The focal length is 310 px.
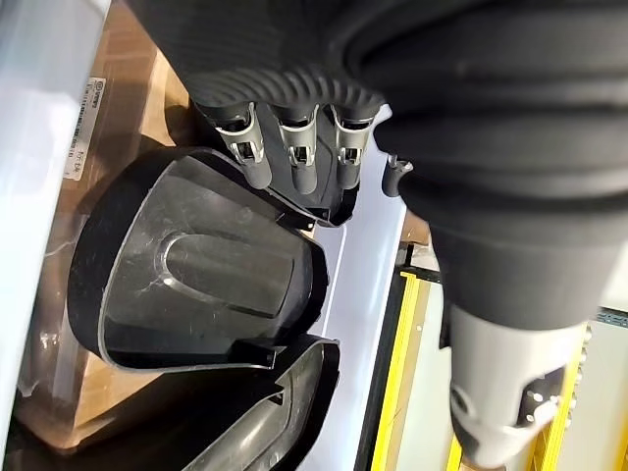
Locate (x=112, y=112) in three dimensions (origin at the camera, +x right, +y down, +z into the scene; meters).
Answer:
(-0.141, -0.096, 0.209)

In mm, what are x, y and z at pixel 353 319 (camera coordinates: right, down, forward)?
(52, 104, 482)

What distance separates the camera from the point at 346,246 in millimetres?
500

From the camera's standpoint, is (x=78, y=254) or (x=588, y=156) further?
(x=78, y=254)

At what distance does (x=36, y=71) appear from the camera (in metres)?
0.103

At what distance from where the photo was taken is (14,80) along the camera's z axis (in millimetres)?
99

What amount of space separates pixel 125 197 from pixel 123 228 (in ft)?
0.061

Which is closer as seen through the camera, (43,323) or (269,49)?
(269,49)

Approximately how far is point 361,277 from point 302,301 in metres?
0.115

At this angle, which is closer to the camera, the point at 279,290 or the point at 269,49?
the point at 269,49

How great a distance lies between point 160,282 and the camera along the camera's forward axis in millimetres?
231

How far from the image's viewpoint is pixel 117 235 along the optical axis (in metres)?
0.160

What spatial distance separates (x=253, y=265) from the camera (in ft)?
1.045

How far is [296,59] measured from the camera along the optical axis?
0.068 m

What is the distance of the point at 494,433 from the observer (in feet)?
0.227

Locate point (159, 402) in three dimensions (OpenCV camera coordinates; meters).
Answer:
(-0.133, 0.123, 0.254)

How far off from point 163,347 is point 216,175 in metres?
0.141

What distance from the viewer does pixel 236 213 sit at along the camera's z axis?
0.284 meters

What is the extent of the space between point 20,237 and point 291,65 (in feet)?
0.365

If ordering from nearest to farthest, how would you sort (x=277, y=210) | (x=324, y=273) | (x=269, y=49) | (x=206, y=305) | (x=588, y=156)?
(x=588, y=156) < (x=269, y=49) < (x=206, y=305) < (x=277, y=210) < (x=324, y=273)

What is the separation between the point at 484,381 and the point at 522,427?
0.014 meters

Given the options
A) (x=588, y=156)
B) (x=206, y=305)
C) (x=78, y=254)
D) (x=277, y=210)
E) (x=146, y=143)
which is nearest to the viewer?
(x=588, y=156)

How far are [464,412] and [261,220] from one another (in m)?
0.270
